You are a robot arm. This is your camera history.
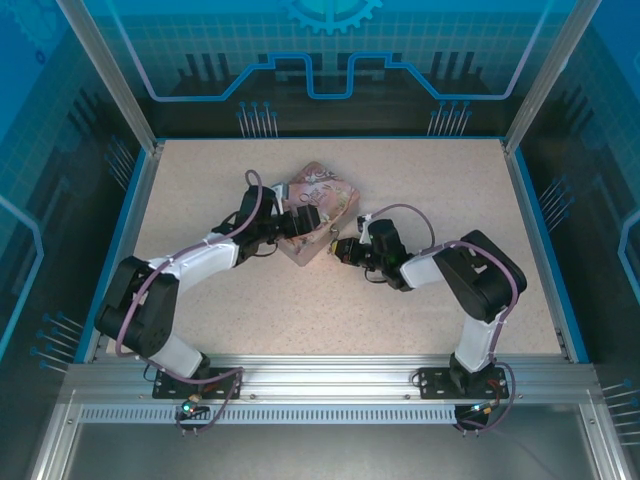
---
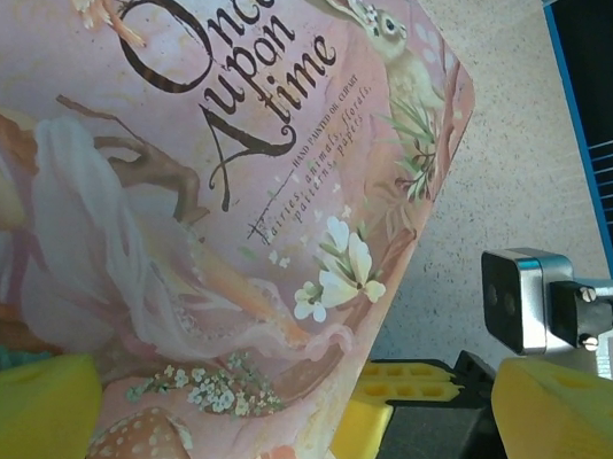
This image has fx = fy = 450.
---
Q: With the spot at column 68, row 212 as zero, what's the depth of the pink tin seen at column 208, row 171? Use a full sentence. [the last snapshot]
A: The pink tin seen at column 208, row 171 sits deeper in the scene than the spot at column 68, row 212, by 0.022 m.
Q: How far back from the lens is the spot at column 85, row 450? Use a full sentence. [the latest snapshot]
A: The spot at column 85, row 450 lies at roughly 0.089 m from the camera.
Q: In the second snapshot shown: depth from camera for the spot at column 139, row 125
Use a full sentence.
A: In camera coordinates, the spot at column 139, row 125 has a depth of 0.112 m.
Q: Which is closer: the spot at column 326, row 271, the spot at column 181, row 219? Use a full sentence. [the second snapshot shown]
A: Between the spot at column 181, row 219 and the spot at column 326, row 271, the nearer to the camera turns out to be the spot at column 181, row 219.
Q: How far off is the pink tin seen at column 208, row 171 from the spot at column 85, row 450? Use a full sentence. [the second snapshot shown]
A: A string stretched from the spot at column 85, row 450 to the pink tin seen at column 208, row 171 would measure 0.071 m.
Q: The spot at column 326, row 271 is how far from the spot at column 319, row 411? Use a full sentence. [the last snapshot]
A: The estimated distance from the spot at column 326, row 271 to the spot at column 319, row 411 is 0.042 m.
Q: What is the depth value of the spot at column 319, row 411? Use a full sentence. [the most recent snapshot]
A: The estimated depth of the spot at column 319, row 411 from the camera is 0.137 m.
